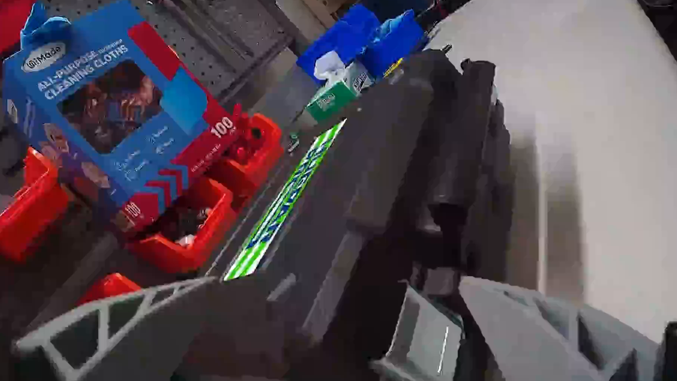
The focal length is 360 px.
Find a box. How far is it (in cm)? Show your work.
Location: (106, 99)
Endpoints: (48, 41), (187, 189)
Apparent size = √((187 - 48)² + (189 - 41)²) = 203 px
Actual size ≈ 23.1 cm
Distance from the camera = focal length · actual size / apparent size = 360 · 23.1 / 203 = 41.0 cm
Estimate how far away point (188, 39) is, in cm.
70.9
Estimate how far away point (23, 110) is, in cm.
36.5
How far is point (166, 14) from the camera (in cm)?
69.1
